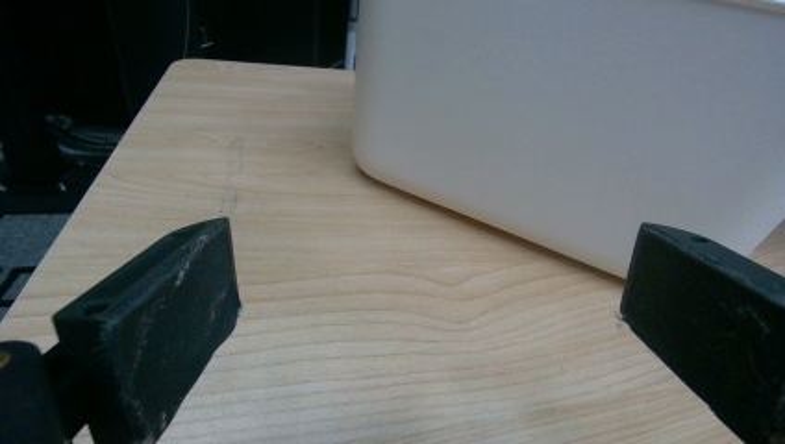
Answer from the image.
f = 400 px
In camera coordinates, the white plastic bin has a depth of 19.8 cm.
